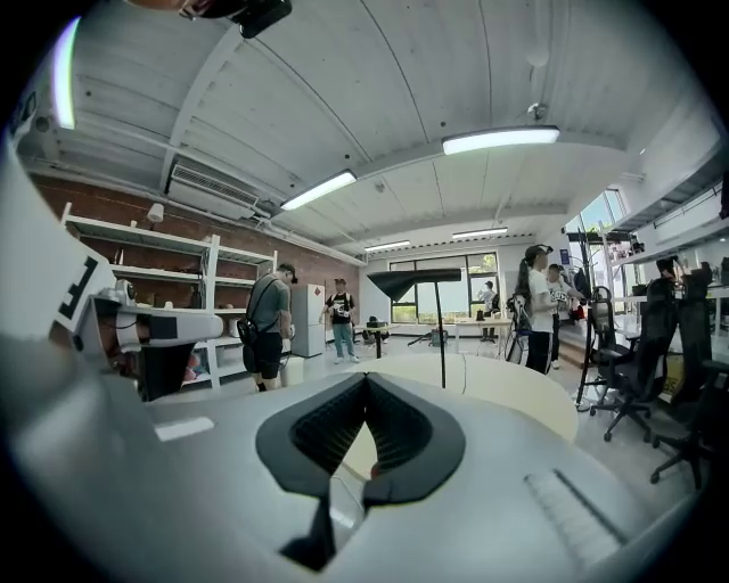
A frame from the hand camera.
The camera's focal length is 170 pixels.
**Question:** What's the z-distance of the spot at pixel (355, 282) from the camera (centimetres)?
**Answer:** 551.1 centimetres.

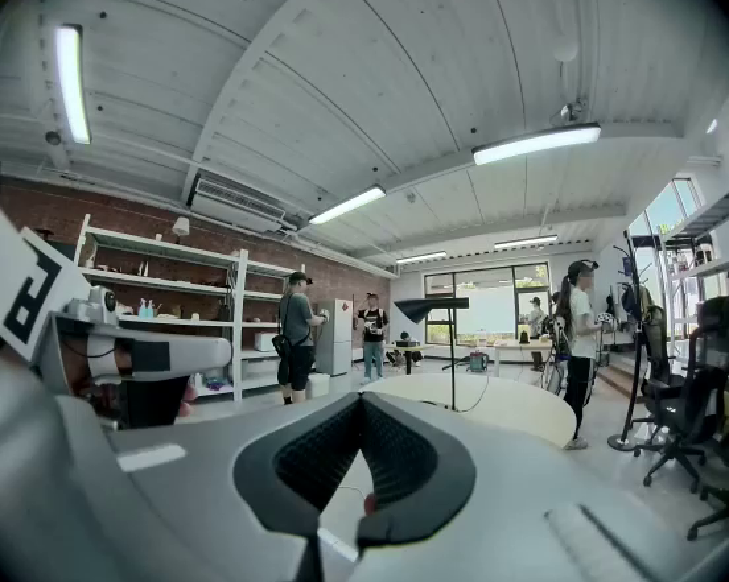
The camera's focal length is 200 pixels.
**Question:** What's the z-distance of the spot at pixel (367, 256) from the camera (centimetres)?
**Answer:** 459.8 centimetres.

